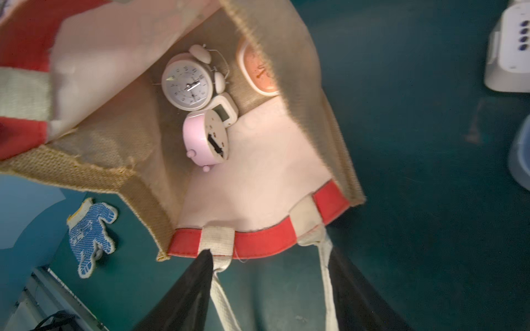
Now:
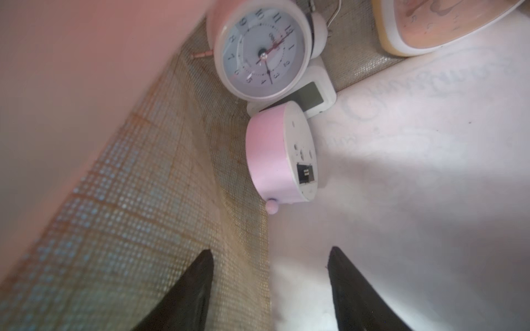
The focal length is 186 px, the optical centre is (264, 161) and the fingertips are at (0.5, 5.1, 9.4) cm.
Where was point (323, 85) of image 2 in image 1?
[226, 106]
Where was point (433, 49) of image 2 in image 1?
[275, 92]
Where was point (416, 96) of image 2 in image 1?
[273, 116]
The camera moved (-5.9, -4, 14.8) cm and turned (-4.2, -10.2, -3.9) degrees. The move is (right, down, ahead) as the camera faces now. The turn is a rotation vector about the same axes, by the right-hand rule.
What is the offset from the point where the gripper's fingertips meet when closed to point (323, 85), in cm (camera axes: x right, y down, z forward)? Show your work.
In image 1: (226, 106)
Lens distortion: small
Without the rotation = (226, 106) rotated by (4.2, 10.2, 3.9) degrees = (263, 91)
Shift in x = 263 - 323 = -60 px
Pixels from centre = 263 - 264 = -1 px
Depth = (focal length * move right - pixels from centre * move ahead) / shift = (186 * (-5.9) - (-1) * 14.8) / (-60) = (-1097.4 - (-14.8)) / (-60) = -1082.6 / (-60) = 18.0 cm
Right of the camera: about 5.7 cm
Down from the camera: about -6.9 cm
From the fingertips = (right, down, depth) - fingertips = (5.7, -6.9, 18.0) - (0.5, 5.1, 9.4) = (5.2, -12.0, 8.6) cm
Between the fingers? no
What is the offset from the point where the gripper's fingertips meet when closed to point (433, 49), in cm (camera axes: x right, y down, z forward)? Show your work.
In image 1: (275, 92)
Lens distortion: small
Without the rotation = (275, 92) rotated by (4.2, 10.2, 3.9) degrees = (315, 76)
Shift in x = 315 - 433 = -118 px
Pixels from centre = 315 - 264 = 51 px
Depth = (focal length * move right - pixels from centre * move ahead) / shift = (186 * (-5.9) - 51 * 14.8) / (-118) = (-1097.4 - 754.8) / (-118) = -1852.2 / (-118) = 15.7 cm
Right of the camera: about 14.4 cm
Down from the camera: about -8.9 cm
From the fingertips = (right, down, depth) - fingertips = (14.4, -8.9, 15.7) - (0.5, 5.1, 9.4) = (13.9, -14.0, 6.3) cm
Between the fingers? no
